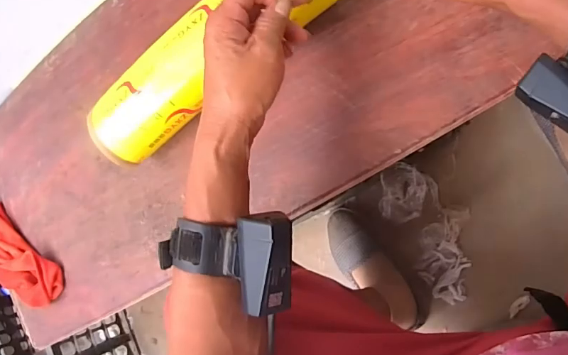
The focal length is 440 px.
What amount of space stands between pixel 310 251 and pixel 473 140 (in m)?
0.331

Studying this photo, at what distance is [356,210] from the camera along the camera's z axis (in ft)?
2.307

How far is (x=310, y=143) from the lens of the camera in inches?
17.55

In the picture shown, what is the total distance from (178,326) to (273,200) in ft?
0.640

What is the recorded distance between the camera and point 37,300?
56.4 centimetres

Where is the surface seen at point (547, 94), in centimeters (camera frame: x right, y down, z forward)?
(16.4, -5.1, 23.4)

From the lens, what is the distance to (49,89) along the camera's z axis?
1.977 feet

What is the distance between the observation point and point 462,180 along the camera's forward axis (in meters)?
0.661

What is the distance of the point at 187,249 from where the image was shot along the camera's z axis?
11.74 inches

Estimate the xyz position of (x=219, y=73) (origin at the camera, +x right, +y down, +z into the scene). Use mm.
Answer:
(-46, -71, 293)

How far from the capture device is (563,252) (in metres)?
0.584

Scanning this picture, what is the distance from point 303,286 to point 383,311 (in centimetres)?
16.3

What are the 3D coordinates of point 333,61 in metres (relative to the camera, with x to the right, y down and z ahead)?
(0.050, -0.121, 0.442)

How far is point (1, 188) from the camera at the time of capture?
0.640 metres

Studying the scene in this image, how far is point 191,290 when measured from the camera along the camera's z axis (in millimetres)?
299
